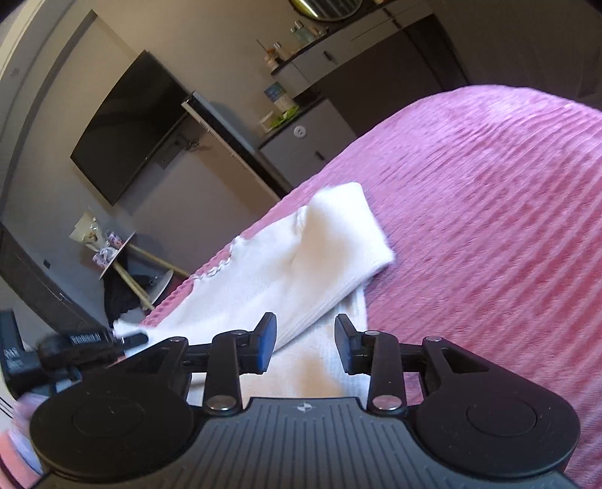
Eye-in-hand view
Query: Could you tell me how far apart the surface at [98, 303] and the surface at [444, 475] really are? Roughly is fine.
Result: approx. 3.0 m
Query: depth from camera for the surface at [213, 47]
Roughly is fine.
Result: approx. 1.2 m
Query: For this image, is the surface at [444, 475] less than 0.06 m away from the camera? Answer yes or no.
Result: yes
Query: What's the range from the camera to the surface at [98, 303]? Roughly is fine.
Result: approx. 2.2 m
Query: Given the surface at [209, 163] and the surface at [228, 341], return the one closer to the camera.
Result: the surface at [228, 341]
